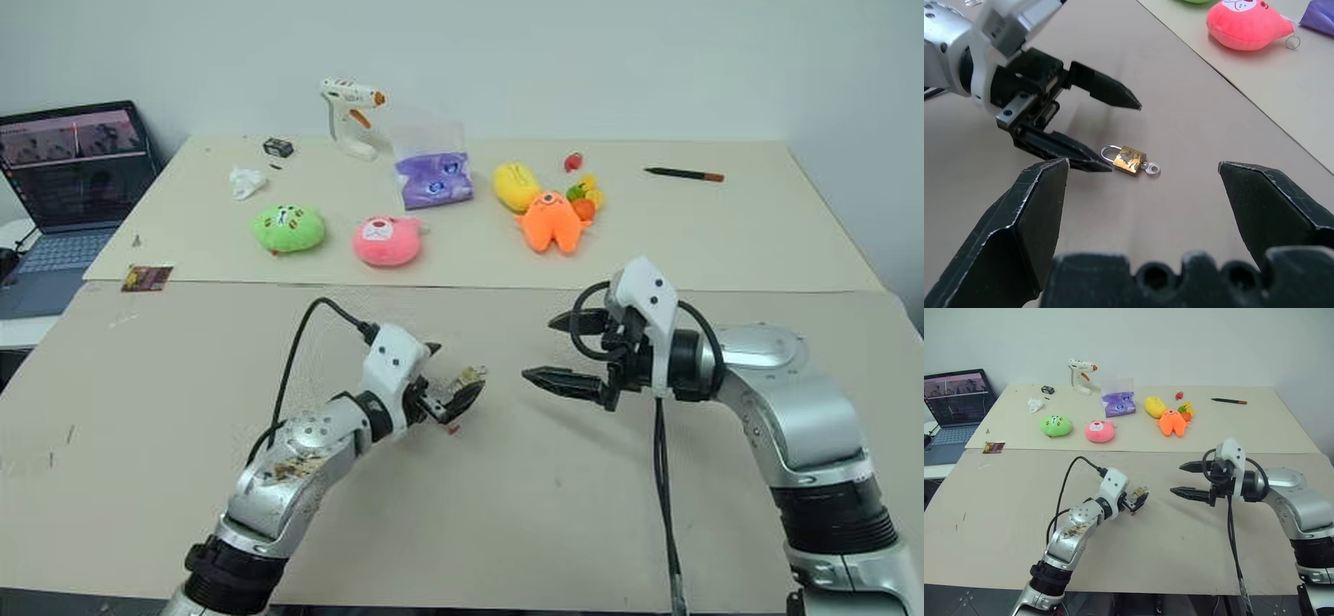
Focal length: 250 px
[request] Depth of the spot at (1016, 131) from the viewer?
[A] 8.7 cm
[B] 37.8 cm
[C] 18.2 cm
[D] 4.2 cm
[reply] [C]
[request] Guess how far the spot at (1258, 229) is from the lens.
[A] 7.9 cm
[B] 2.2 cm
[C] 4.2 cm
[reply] [A]
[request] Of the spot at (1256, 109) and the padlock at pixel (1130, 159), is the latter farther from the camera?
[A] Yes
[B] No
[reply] [B]
